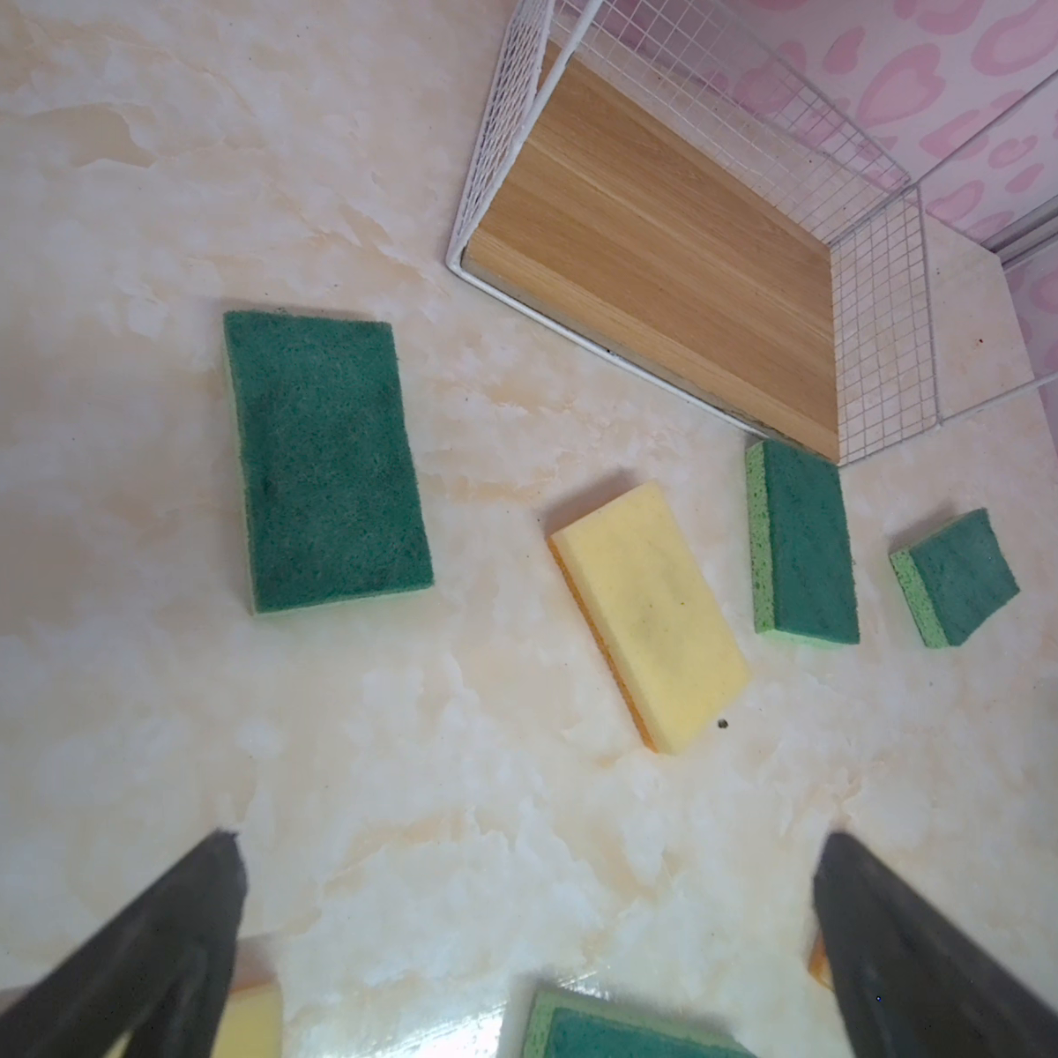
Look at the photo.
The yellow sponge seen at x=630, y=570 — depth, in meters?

0.30 m

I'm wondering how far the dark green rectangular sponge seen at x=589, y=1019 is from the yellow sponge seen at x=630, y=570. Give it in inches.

7 in

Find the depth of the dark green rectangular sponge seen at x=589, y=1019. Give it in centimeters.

24 cm

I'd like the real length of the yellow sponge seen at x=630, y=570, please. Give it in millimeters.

114 mm

